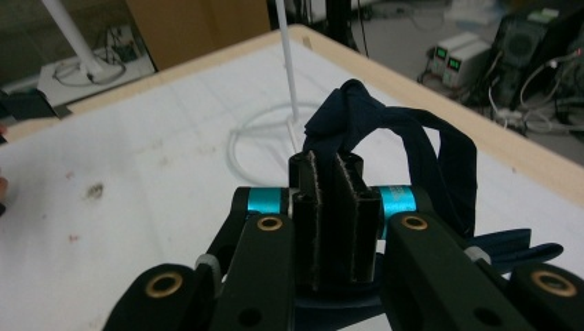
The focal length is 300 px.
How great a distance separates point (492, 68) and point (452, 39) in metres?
0.318

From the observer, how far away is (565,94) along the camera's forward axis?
4.058ft

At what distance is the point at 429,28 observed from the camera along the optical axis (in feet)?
6.812

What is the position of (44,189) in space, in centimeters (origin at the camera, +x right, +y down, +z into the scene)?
(-26.6, 2.6, 32.0)

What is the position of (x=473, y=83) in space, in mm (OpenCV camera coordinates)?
(889, -399, 1457)

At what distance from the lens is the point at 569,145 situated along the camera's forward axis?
43.63 inches

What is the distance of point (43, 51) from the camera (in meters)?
2.058

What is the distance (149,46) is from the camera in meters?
1.693

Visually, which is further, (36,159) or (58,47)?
(58,47)

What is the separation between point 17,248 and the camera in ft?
0.876

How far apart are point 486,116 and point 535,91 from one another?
25.6 centimetres

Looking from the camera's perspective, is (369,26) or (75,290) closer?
(75,290)

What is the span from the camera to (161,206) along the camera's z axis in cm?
28.2

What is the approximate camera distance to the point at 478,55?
137.6 centimetres

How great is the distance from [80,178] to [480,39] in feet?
5.714

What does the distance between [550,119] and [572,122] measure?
0.231ft

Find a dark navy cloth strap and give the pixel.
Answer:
(413,148)
